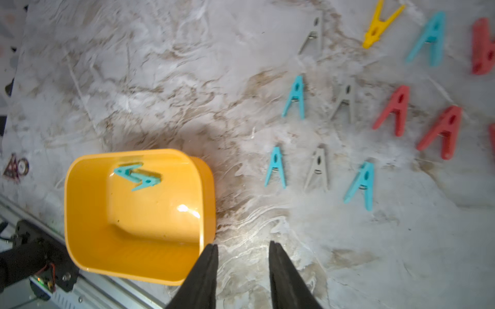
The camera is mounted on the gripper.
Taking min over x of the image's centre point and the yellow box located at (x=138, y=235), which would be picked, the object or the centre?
The object.
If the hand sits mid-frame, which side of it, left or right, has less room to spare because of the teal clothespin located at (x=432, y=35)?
Right.
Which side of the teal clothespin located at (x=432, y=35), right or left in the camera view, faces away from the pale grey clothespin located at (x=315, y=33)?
Right.
